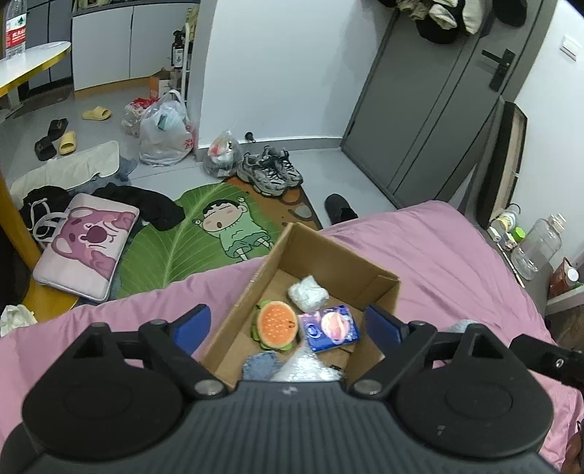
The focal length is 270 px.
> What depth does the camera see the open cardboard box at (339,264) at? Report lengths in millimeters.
It's roughly 334 millimeters from the lens.
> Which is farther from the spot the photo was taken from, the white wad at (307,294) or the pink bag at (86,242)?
The pink bag.
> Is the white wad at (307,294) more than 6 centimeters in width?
no
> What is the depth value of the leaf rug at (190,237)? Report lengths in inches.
Roughly 36.5 inches.
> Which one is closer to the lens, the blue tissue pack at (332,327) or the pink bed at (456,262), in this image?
It's the blue tissue pack.
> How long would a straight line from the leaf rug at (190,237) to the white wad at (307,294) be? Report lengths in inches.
Estimated: 27.8 inches.
